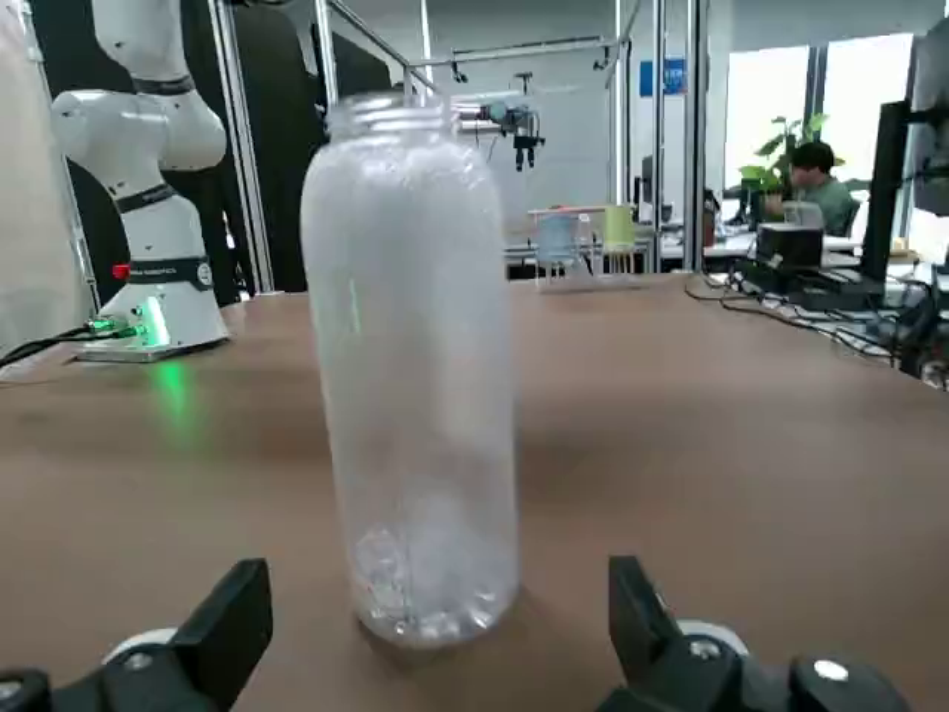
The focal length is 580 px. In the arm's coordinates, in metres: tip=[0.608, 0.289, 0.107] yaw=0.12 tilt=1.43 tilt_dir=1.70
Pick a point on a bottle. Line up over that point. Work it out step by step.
Bottle: pixel (404, 241)
Where the gripper would land: below the image
Offset right in the image ≈ -0.014 m
Offset up in the image ≈ 0.090 m
Image right, in the arm's axes = (cos(yaw), sin(yaw)) = (cos(0.12), sin(0.12)) = (0.993, 0.120)
Image up, in the arm's axes = (-sin(yaw), cos(yaw)) = (-0.120, 0.993)
Move = offset right · image right + offset up · image up = -0.014 · (0.993, 0.120) + 0.090 · (-0.120, 0.993) = (-0.025, 0.088) m
Target = tip + move = (0.608, 0.289) + (-0.025, 0.088) = (0.583, 0.377) m
Length of the move = √((-0.025)² + 0.088²) = 0.091 m
Lined up before the move (within 0.02 m)? 0.091 ≥ 0.02, so no
